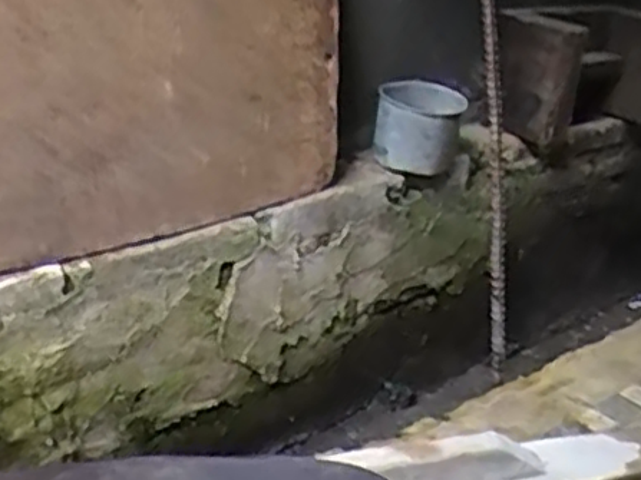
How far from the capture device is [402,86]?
1.137m

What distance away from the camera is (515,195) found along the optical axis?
134.8cm

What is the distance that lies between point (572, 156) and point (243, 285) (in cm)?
69.0

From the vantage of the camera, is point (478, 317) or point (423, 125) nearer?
point (423, 125)

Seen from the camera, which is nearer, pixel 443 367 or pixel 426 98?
pixel 426 98

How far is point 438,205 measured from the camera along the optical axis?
4.080ft

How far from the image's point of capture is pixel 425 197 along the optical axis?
3.972ft

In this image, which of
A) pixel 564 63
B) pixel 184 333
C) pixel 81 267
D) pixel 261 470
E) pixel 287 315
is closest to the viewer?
pixel 261 470

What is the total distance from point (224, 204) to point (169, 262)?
0.095m

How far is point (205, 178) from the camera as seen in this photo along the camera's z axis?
96.3cm

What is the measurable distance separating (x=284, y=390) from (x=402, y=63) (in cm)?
49.9

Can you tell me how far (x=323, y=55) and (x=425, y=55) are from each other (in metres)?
0.262

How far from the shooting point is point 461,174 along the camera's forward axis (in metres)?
1.214

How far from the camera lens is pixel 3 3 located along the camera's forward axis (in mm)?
774

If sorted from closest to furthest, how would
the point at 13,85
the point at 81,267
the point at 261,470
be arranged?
the point at 261,470, the point at 13,85, the point at 81,267

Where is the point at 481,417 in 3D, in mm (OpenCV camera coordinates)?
(195, 216, 1009)

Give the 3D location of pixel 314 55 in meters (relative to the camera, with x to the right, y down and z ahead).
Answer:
(-0.007, -0.220, 1.001)

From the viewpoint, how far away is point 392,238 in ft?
3.927

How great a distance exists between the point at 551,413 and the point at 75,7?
2.303ft

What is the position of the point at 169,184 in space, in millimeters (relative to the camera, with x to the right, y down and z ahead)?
(-165, -61, 932)

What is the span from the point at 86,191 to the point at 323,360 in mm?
471

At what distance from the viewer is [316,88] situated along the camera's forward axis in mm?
1018

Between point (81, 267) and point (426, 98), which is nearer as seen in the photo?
point (81, 267)
